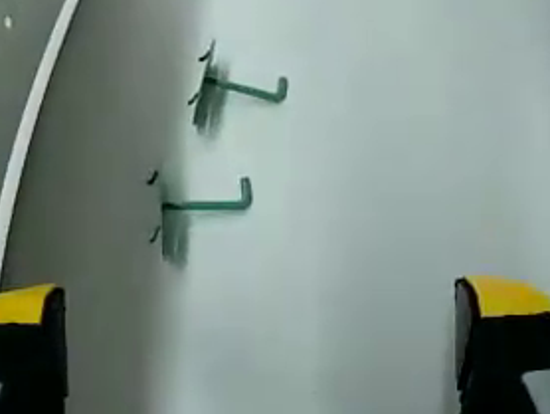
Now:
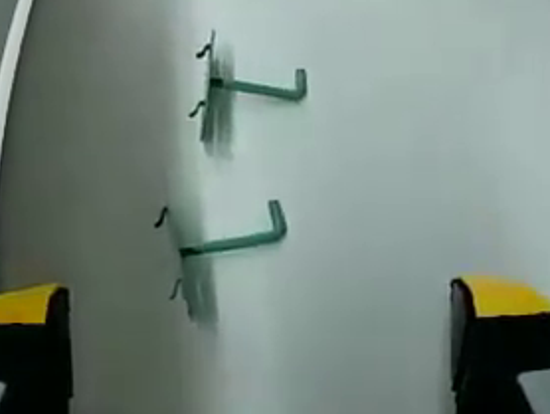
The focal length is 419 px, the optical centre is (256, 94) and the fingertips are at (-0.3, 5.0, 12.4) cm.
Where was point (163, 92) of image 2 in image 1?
[168, 91]
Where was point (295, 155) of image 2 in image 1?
[273, 145]
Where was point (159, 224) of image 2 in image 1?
[151, 182]
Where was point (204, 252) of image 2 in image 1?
[183, 209]
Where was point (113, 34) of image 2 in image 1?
[136, 41]
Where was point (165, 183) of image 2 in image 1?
[159, 156]
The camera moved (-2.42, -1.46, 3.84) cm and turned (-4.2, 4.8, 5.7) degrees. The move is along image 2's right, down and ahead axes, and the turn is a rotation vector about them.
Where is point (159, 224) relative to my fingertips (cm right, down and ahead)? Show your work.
In image 1: (151, 182)
Lens distortion: small
Corrected for the turn = (151, 182) rotated by (4.2, -4.8, -5.7) degrees = (123, 164)
Disparity in y = 164 − 224 = -60 px
Pixels from centre = 164 − 94 = 70 px
Depth = (focal length × move down − pixels from centre × move ahead) ÷ disparity = (419 × (-1.46) − 70 × 3.84) ÷ (-60) = (-611.74 − 268.8) ÷ (-60) = -880.54 ÷ (-60) = 14.7 cm
Right of the camera ≈ -3.6 cm
Down from the camera ≈ 4.8 cm
Offset = (right, down, depth) − fingertips = (-3.6, 4.8, 14.7) − (-0.3, 5.0, 12.4) = (-3.3, -0.2, 2.3) cm
Between the fingers? no
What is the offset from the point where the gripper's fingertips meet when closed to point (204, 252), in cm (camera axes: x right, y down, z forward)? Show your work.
In image 1: (183, 209)
Lens distortion: small
Corrected for the turn = (183, 209) rotated by (4.2, -4.8, -5.7) degrees = (158, 187)
Disparity in y = 187 − 252 = -65 px
Pixels from centre = 187 − 94 = 93 px
Depth = (focal length × move down − pixels from centre × move ahead) ÷ disparity = (419 × (-1.46) − 93 × 3.84) ÷ (-65) = (-611.74 − 357.12) ÷ (-65) = -968.86 ÷ (-65) = 14.9 cm
Right of the camera ≈ -1.9 cm
Down from the camera ≈ 6.0 cm
Offset = (right, down, depth) − fingertips = (-1.9, 6.0, 14.9) − (-0.3, 5.0, 12.4) = (-1.6, 1.0, 2.5) cm
Between the fingers? no
